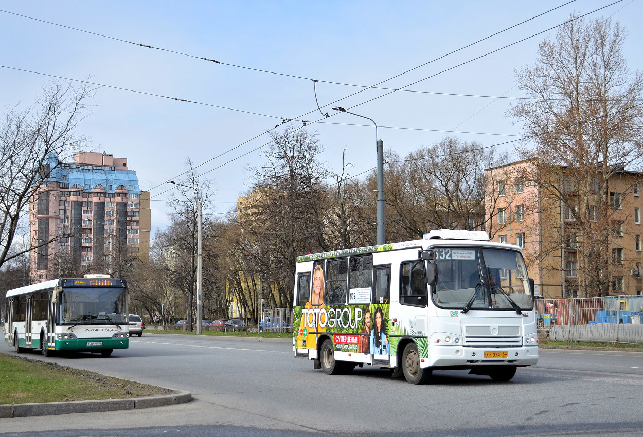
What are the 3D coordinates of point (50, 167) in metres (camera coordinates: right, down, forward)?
(-7.93, -1.48, 21.59)

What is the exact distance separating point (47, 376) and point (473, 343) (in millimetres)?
8447

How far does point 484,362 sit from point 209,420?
5.62 meters

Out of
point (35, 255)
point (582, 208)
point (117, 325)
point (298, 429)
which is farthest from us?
point (35, 255)

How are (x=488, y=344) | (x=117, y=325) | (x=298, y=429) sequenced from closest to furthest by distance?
(x=298, y=429) → (x=488, y=344) → (x=117, y=325)

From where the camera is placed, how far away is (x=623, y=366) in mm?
18375

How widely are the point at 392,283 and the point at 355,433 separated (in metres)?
6.25

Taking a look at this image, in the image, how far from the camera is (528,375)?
15406 millimetres

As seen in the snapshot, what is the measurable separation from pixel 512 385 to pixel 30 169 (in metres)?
14.4

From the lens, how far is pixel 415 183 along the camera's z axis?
52.9m

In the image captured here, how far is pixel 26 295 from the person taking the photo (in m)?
29.1

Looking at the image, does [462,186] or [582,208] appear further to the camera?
[462,186]

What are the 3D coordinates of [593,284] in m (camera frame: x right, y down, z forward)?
(14.95, 3.63, 40.47)

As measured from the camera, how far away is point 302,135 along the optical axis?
44.3 metres

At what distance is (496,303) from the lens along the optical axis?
1362 cm

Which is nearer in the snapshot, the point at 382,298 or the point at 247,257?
the point at 382,298

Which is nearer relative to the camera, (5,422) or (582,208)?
(5,422)

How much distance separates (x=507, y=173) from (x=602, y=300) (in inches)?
712

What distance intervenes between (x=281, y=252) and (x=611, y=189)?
103 ft

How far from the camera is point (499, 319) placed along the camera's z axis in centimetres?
1352

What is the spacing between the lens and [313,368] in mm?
18625

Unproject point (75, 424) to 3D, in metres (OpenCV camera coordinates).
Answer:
(-3.16, 2.65, 9.47)

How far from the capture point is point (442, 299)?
13.4 metres
